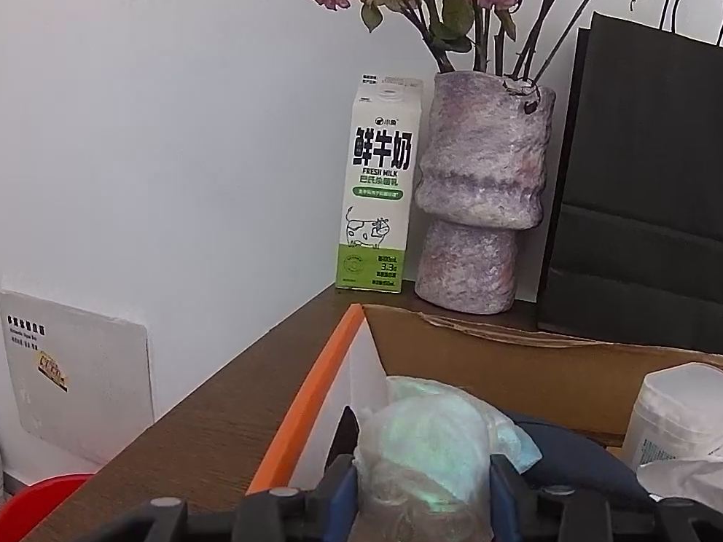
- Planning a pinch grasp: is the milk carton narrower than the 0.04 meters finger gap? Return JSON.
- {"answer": false}
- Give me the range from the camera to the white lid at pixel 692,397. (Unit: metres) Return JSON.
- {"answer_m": 0.23}
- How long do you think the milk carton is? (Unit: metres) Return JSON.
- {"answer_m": 0.23}
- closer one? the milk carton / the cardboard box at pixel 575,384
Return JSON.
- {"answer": "cardboard box"}
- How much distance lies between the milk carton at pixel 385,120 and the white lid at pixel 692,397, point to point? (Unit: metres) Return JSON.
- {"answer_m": 0.43}
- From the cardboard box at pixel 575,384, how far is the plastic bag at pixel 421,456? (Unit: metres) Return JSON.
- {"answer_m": 0.22}
